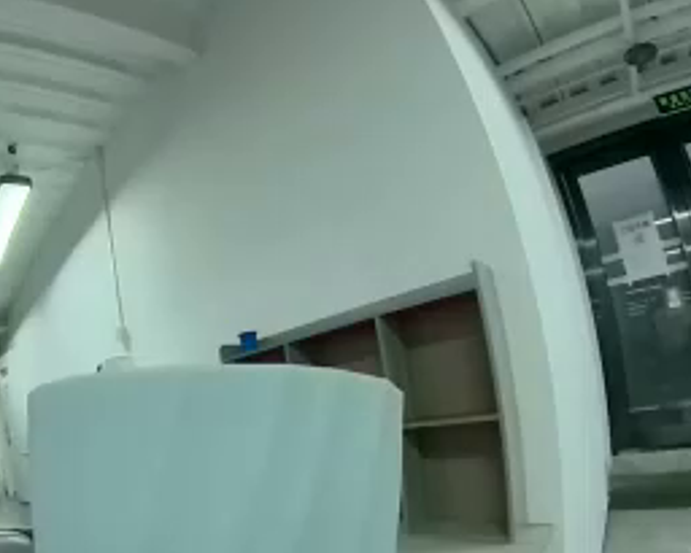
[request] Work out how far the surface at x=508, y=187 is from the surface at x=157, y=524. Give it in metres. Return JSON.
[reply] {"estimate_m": 1.122}
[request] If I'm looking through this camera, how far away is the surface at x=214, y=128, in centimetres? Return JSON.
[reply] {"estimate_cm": 172.3}
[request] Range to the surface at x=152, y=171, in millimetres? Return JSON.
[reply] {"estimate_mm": 2001}
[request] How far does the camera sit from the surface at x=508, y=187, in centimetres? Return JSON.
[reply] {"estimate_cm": 105.8}
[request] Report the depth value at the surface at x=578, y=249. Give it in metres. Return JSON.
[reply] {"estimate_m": 3.385}
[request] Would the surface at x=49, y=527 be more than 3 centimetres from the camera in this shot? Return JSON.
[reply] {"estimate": true}
